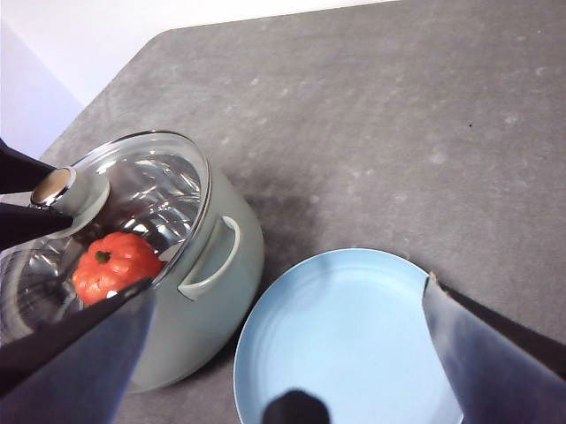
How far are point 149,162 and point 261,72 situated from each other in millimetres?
339

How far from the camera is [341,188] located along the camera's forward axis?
1.544ft

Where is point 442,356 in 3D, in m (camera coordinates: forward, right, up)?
(0.117, 0.045, -0.043)

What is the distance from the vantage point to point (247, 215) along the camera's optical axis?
399 mm

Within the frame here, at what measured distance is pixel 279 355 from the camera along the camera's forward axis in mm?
375

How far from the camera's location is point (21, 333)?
34.4cm

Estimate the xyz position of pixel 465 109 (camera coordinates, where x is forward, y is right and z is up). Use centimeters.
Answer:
(47.0, 20.6, 12.0)

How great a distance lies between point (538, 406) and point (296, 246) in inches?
14.42

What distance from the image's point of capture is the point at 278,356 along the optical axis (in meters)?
0.375

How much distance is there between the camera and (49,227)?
0.314 metres

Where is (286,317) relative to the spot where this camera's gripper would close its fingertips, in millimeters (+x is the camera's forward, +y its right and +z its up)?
(260, -3, -80)

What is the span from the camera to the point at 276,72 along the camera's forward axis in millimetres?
679

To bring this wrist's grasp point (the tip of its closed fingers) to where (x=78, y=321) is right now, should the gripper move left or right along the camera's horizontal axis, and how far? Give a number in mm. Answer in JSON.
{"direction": "left", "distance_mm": 50}

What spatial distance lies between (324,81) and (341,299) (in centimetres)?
36.4

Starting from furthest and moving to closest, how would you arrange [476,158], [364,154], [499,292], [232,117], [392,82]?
[232,117] > [392,82] > [364,154] > [476,158] > [499,292]

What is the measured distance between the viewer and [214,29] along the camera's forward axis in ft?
2.912

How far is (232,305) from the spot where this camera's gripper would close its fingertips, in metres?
0.242

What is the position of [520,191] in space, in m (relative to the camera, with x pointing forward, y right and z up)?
(0.383, 0.220, 0.019)

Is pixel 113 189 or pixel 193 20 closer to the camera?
pixel 113 189

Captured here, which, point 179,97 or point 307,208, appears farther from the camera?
point 179,97

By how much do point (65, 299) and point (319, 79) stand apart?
0.455 m

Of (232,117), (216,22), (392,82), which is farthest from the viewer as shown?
(216,22)

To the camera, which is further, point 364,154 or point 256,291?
point 364,154

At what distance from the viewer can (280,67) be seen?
0.683 m

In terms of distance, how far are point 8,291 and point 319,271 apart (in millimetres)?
291

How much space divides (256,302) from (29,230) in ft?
0.703

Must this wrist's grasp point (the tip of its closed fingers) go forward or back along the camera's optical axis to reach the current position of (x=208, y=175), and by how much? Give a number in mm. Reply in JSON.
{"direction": "forward", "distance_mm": 220}
